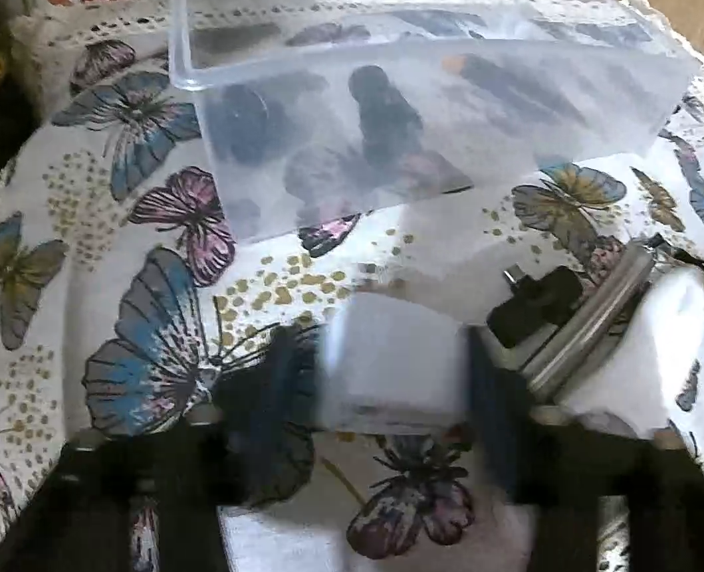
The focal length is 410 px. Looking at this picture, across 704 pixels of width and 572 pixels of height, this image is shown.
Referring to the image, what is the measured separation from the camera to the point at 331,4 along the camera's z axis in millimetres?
253

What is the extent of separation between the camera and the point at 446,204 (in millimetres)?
164

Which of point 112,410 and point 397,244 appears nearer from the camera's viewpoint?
point 112,410

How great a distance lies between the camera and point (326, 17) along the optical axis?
0.811 feet

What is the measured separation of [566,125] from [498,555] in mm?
171

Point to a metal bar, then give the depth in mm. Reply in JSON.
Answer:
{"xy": [597, 316], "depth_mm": 130}

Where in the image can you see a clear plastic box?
(578, 117)

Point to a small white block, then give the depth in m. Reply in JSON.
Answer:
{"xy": [391, 363], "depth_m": 0.098}

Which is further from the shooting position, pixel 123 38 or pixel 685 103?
pixel 685 103

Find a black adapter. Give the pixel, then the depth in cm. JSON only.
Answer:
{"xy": [538, 303], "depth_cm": 14.1}

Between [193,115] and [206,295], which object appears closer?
[206,295]

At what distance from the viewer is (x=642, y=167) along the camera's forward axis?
194 mm

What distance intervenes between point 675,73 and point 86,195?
29.8cm

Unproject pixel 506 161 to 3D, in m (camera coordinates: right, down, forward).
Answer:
(0.067, -0.053, 0.162)

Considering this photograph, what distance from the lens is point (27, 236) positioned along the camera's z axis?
0.458 ft

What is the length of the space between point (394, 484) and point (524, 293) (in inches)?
3.27

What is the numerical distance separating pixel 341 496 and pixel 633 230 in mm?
177

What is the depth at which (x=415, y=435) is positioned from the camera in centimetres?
11.8

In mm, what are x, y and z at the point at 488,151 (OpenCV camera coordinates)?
(55, -53, 151)

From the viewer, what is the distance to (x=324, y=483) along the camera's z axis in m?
0.109

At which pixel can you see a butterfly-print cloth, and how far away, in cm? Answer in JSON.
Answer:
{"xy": [112, 270], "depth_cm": 13.5}

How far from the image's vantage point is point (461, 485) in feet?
0.362
